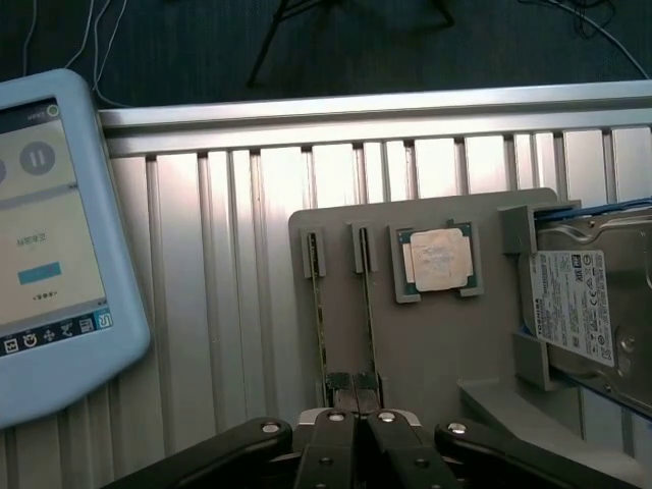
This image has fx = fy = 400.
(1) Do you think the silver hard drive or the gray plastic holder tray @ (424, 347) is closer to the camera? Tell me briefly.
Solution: The silver hard drive.
